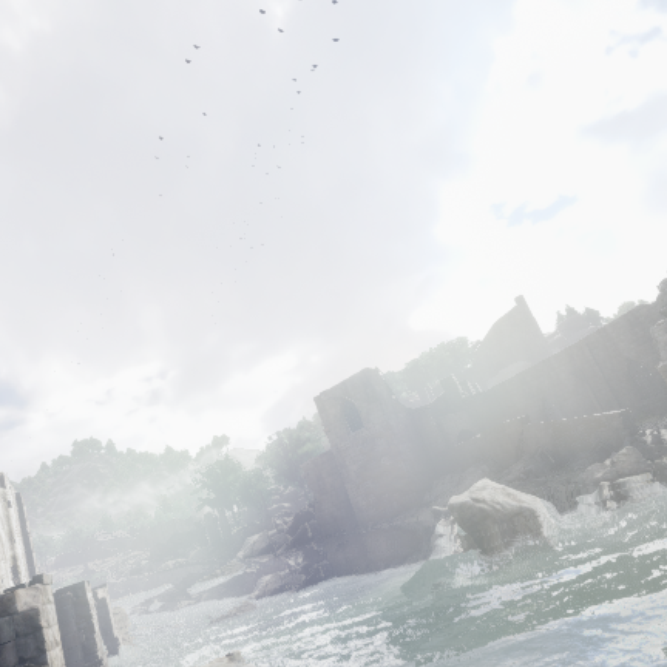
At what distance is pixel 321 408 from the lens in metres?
42.0

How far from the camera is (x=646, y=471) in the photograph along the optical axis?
846 inches

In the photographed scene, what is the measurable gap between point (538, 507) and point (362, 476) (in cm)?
1866

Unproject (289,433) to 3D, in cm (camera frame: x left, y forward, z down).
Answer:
(691, 7544, 1593)

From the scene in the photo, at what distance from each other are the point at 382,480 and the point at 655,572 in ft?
79.7

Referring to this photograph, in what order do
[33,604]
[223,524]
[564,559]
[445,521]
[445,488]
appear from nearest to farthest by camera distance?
[33,604], [564,559], [445,521], [445,488], [223,524]

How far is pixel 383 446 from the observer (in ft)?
125

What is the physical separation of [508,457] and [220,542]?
147 feet

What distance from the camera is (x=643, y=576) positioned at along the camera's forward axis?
1461 cm

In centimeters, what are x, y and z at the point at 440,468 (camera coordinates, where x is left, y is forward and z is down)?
(-855, 3912, 1107)

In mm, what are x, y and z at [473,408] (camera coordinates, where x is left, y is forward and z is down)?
(-12526, 44547, 7052)

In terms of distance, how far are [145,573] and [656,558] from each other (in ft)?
224

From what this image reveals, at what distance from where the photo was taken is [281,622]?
23.3m

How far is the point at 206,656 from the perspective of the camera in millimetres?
16433

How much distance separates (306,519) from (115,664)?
2747 cm

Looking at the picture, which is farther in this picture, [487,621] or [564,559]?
[564,559]

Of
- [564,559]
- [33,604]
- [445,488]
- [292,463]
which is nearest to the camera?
[33,604]

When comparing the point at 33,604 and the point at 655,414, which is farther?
the point at 655,414

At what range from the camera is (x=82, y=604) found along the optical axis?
1856 centimetres

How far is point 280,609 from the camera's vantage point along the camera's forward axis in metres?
26.9

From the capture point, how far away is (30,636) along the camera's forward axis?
10245mm

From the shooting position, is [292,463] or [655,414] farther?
[292,463]

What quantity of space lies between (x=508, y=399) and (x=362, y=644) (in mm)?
31333
